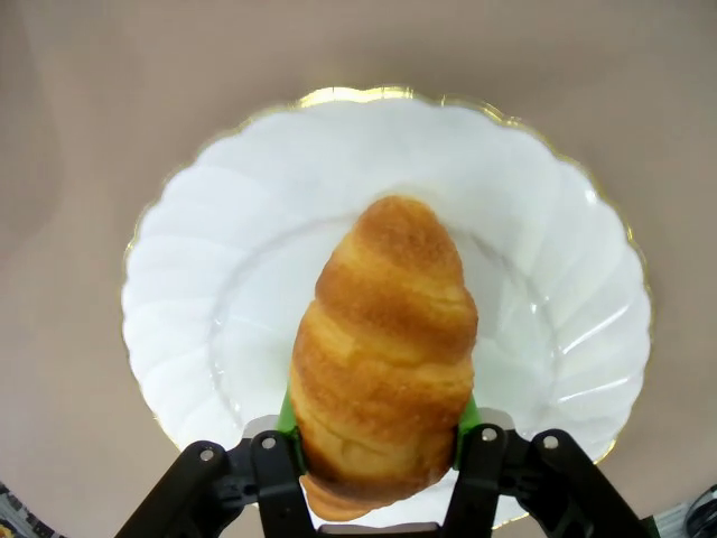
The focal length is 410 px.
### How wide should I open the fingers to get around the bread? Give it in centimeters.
6 centimeters

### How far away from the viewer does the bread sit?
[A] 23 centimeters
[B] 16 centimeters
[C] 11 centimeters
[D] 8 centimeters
[C] 11 centimeters

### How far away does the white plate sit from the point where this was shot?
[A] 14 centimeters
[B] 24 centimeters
[A] 14 centimeters

